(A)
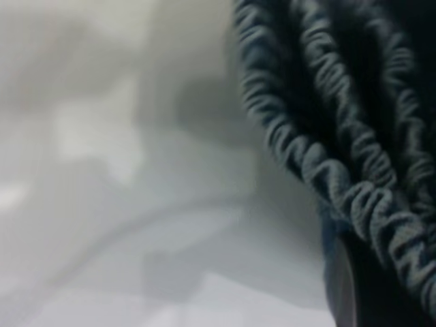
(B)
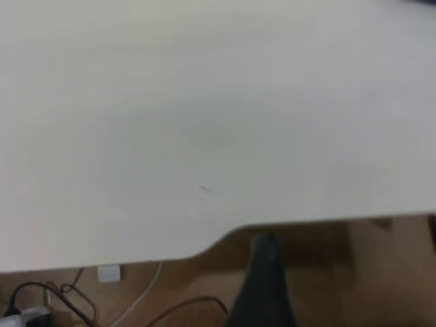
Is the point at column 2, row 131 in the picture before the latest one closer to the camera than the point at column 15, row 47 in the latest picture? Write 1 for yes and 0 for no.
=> 1
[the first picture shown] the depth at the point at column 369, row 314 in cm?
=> 8.5
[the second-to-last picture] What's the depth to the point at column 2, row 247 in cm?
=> 12.5
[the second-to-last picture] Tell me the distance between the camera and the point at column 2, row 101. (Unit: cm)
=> 12.5
